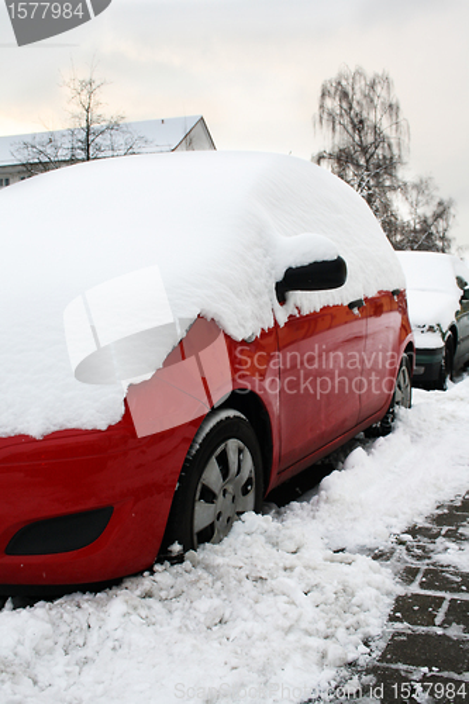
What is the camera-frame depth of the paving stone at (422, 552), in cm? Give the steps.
Edges: (405, 548), (434, 548)
Physical size across the line of sight: about 12.0 cm
Apparent size = 434 - 405 = 29 px
Focal length: about 610 px
Distance = focal length * physical size / apparent size = 610 * 12.0 / 29 = 252.4 cm
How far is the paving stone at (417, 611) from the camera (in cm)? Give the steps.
Edges: (393, 606), (439, 611)
Physical size across the line of sight: about 15.4 cm
Apparent size = sqrt((439 - 393)^2 + (611 - 606)^2) = 46 px
Distance = focal length * physical size / apparent size = 610 * 15.4 / 46 = 204.2 cm
